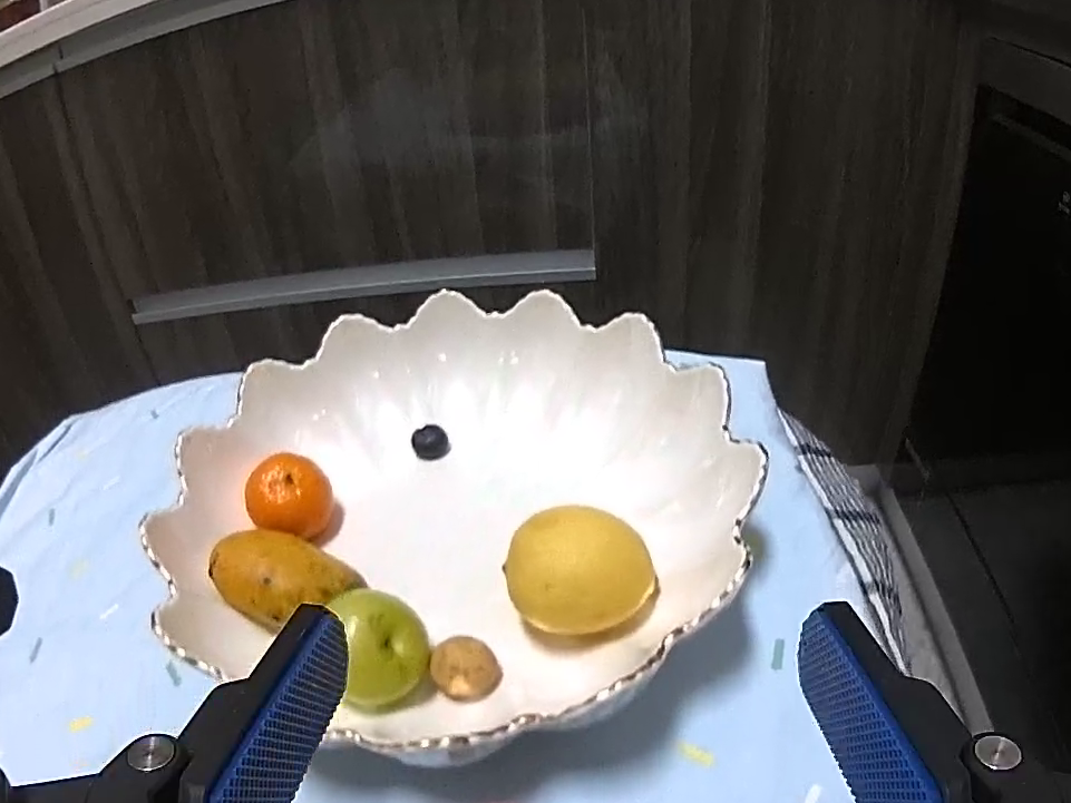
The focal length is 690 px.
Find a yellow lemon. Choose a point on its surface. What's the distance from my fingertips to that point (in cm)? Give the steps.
Where the fingertips would meet: pixel (578, 615), depth ~ 12.9 cm
Yellow lemon: pixel (581, 570), depth ~ 26.5 cm
Ahead = object depth - fingertip depth = 26.5 - 12.9 = 13.6 cm
Right of the fingertips ~ 0.2 cm
Down from the fingertips ~ 2.0 cm
Total distance = sqrt(ahead**2 + right**2 + down**2) = sqrt(13.6**2 + 0.2**2 + 2.0**2) = 13.7 cm
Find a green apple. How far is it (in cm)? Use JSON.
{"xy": [380, 647], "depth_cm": 24.7}
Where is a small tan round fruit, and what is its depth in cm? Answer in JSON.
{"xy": [466, 665], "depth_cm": 26.0}
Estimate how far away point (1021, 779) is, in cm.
6.2
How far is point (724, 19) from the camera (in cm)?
55.7
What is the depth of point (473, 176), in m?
0.657
